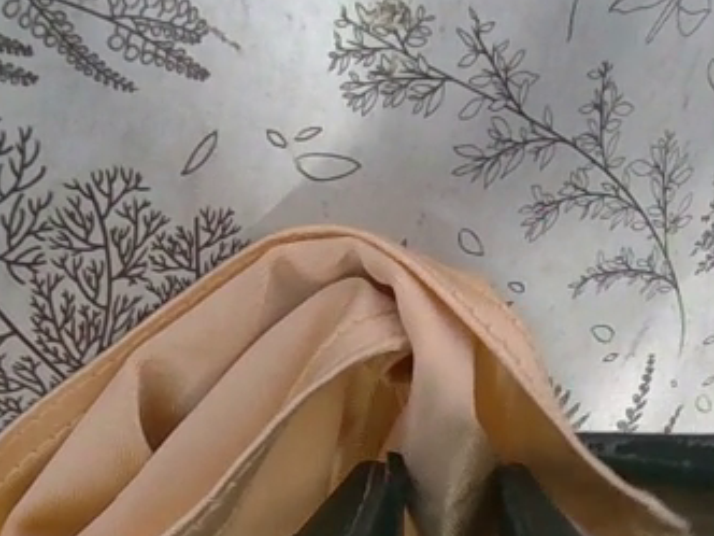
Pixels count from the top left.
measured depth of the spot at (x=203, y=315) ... 13.9 cm
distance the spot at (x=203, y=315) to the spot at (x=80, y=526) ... 3.4 cm
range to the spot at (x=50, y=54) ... 12.0 cm
